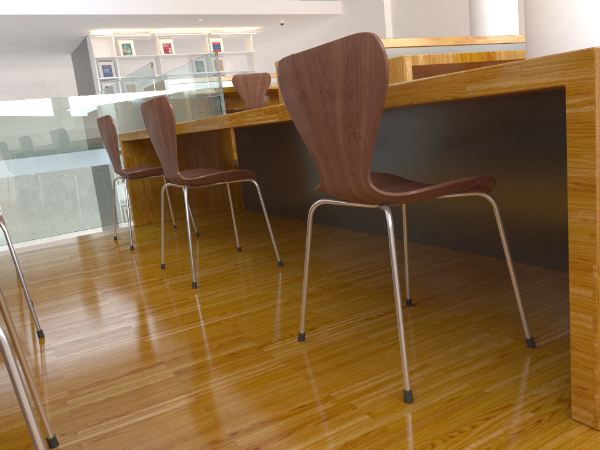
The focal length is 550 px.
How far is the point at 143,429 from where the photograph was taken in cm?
105

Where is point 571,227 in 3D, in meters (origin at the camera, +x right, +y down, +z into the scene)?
(0.43, 0.00, 0.87)

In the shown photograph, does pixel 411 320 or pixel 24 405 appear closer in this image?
pixel 24 405

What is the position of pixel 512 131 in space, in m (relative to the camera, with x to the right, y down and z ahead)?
(0.69, -0.31, 1.79)

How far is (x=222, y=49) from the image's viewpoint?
9.89m

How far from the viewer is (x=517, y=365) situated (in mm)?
1147

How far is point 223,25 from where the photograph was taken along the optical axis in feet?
30.9

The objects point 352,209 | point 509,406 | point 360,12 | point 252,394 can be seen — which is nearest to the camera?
point 509,406

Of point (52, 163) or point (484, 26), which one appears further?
point (484, 26)

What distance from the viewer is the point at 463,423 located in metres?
0.96

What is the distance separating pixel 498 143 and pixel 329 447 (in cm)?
128

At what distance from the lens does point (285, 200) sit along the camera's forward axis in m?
3.26

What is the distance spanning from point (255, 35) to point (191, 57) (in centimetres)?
170

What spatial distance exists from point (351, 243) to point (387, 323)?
99 cm

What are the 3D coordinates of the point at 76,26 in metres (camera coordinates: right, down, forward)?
(-3.37, -2.99, 8.24)

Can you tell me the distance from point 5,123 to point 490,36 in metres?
2.97

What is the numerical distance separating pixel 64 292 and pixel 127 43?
7.91 metres

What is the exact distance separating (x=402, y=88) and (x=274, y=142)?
2.14m

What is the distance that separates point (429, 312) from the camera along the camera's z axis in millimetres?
1498

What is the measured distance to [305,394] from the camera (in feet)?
3.67

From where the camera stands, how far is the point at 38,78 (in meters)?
12.1

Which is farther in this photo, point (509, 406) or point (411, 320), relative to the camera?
point (411, 320)

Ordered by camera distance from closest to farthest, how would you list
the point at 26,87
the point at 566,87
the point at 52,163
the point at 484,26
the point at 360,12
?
1. the point at 566,87
2. the point at 52,163
3. the point at 484,26
4. the point at 360,12
5. the point at 26,87
